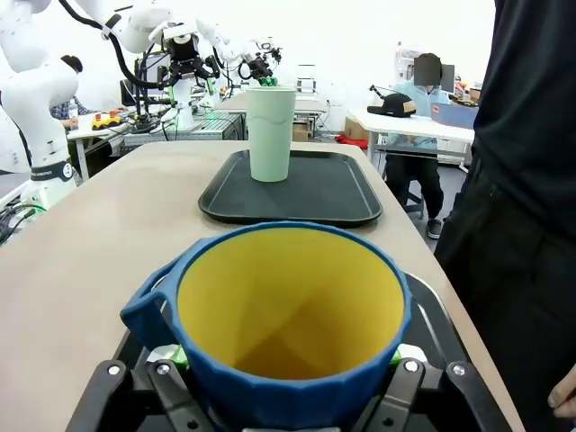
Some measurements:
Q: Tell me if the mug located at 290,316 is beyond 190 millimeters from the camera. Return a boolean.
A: false
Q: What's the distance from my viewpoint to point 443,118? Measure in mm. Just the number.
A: 1405
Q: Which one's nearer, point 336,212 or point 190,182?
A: point 336,212
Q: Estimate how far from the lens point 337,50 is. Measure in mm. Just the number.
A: 4244
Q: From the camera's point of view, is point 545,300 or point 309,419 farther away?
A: point 545,300
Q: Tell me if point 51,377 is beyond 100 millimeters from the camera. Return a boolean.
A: true
